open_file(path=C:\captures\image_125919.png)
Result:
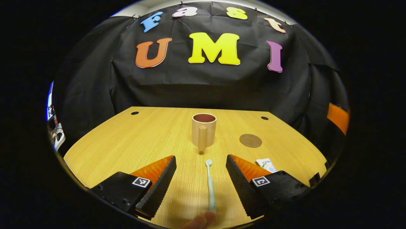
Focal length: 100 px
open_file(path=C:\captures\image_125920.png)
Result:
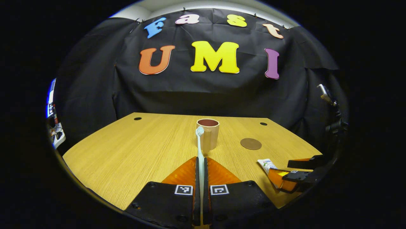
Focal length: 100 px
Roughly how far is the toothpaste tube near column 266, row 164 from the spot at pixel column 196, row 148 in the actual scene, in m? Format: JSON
{"result_m": 0.231}

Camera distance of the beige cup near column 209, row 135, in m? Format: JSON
{"result_m": 0.288}

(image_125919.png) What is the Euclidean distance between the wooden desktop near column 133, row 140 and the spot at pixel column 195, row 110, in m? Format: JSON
{"result_m": 0.404}

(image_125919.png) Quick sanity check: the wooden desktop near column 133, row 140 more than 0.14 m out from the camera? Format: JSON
{"result": true}

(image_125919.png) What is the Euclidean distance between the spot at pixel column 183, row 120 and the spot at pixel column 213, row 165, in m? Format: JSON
{"result_m": 0.309}

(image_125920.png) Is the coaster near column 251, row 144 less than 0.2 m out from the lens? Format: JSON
{"result": false}

